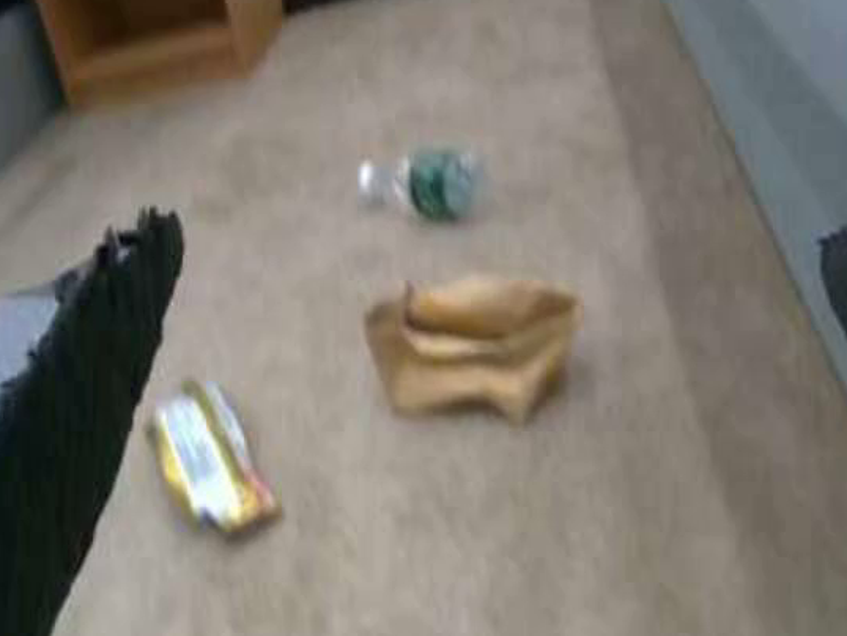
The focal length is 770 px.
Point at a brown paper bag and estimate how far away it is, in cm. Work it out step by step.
Location: (482, 339)
Edge pixels: (367, 339), (566, 353)
Size in pixels = √((566 − 367)² + (353 − 339)²) = 199 px
Physical size ≈ 17.1 cm
Distance from the camera = focal length × physical size / size in pixels = 770 × 17.1 / 199 = 66.2 cm
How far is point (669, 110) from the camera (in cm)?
102.6
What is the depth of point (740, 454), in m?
0.579
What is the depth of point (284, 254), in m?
0.968
